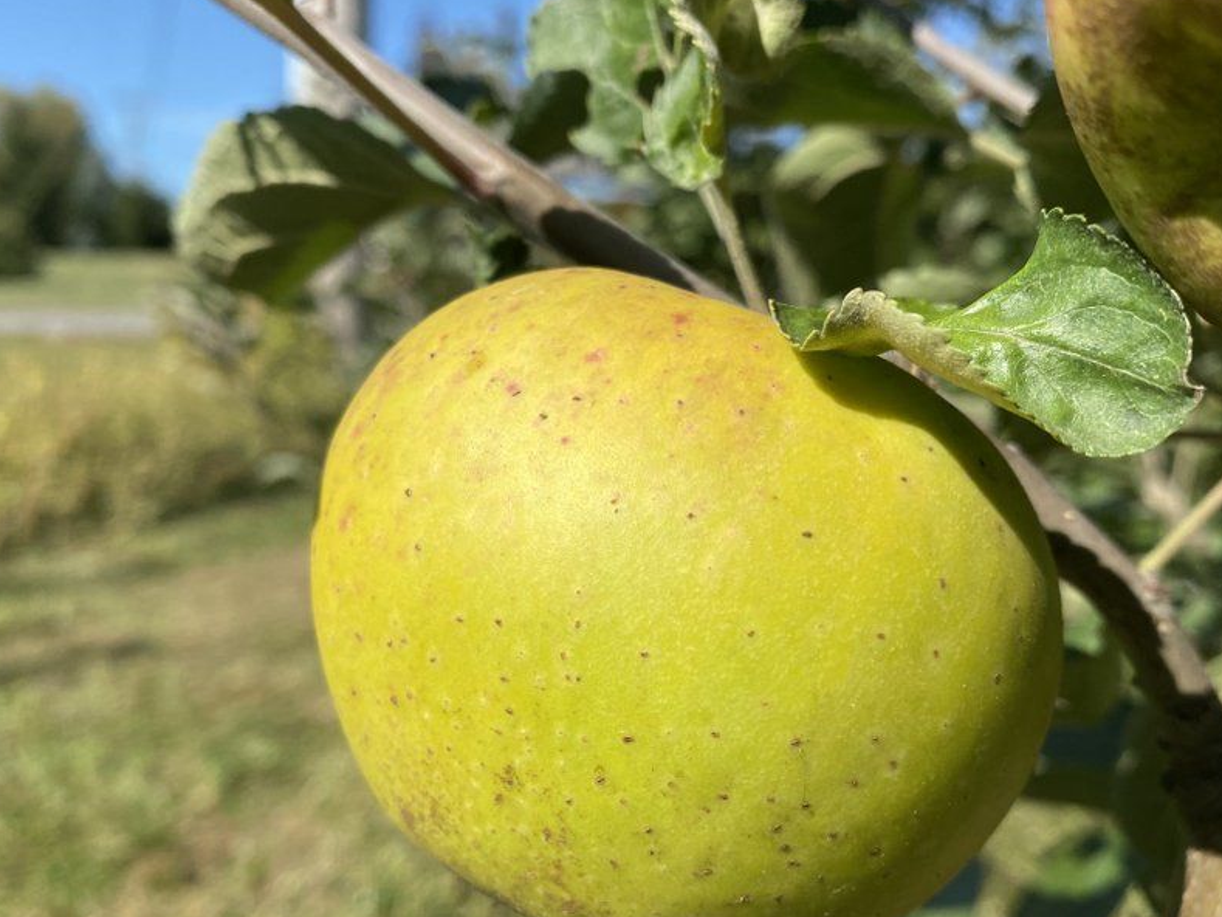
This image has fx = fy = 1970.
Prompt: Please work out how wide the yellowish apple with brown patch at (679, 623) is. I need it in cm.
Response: roughly 8.1 centimetres

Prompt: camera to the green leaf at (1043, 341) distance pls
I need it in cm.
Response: roughly 19.5 centimetres

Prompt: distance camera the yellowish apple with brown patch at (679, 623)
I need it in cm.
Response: roughly 20.1 centimetres

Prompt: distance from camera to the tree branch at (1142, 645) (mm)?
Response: roughly 226 millimetres

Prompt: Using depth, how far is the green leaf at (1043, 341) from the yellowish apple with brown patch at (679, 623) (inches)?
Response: roughly 1.8 inches

